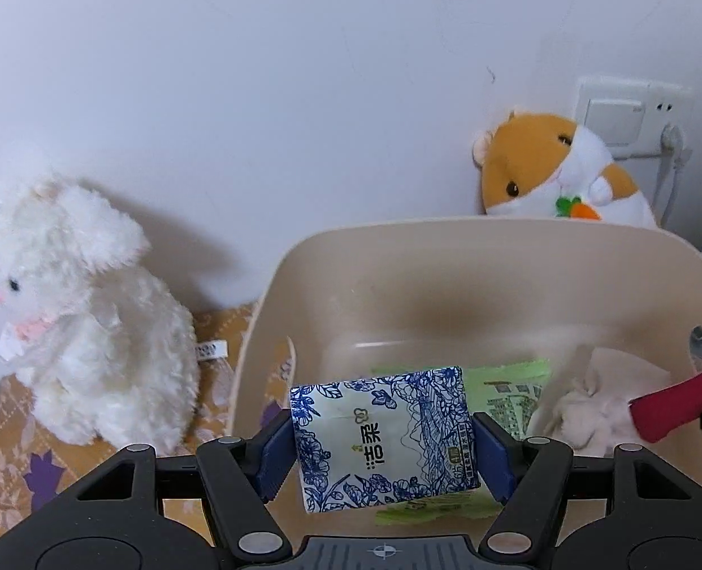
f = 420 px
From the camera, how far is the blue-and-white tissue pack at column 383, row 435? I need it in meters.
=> 0.13 meters
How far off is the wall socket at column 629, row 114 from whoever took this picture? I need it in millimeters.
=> 320 millimeters
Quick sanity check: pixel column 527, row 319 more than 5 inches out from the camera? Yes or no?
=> yes
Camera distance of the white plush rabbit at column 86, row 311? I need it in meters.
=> 0.23 meters
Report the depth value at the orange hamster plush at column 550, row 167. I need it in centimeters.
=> 27 centimeters
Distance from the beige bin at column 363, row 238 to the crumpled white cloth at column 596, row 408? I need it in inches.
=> 7 inches
